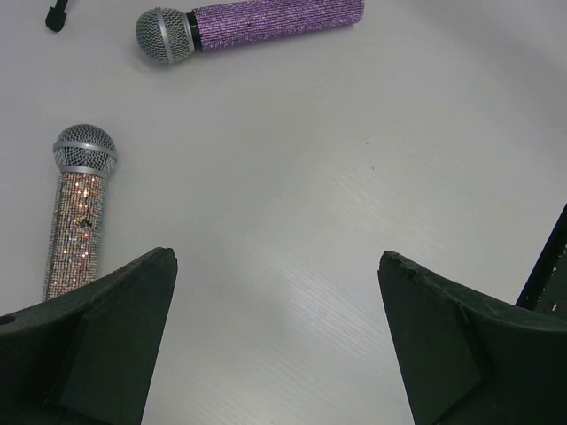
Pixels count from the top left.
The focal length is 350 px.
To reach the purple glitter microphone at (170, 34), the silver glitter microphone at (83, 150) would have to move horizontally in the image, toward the right.
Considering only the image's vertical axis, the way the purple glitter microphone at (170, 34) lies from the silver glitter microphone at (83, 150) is up.
